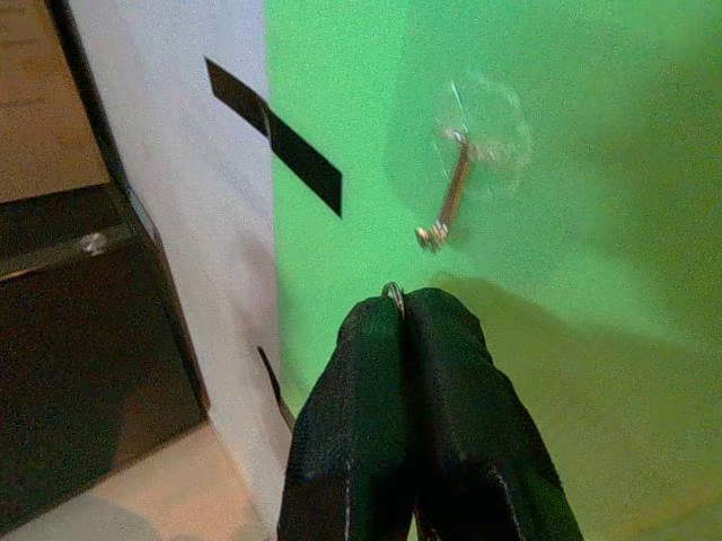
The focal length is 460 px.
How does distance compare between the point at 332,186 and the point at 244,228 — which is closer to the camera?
the point at 332,186

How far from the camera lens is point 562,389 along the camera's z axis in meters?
0.10

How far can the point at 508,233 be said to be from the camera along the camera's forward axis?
9.9 centimetres

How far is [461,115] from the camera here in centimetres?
9.8

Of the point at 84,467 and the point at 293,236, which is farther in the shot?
the point at 84,467

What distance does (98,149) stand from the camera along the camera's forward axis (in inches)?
21.52

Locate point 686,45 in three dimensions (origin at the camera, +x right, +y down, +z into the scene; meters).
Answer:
(0.046, -0.031, 0.063)

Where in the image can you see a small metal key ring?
(393, 294)

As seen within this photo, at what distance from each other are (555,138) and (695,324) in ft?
0.13

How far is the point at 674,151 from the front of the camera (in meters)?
0.07

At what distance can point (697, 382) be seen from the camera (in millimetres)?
79

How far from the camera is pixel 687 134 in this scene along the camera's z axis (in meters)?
0.07

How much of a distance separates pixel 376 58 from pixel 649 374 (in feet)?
0.31

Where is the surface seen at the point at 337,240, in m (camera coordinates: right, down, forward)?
(-0.007, -0.011, 0.169)

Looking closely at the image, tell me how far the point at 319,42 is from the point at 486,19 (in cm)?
6.2

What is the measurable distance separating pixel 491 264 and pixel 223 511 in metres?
0.86

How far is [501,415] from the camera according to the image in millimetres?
61

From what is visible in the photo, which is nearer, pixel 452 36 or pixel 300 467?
pixel 300 467
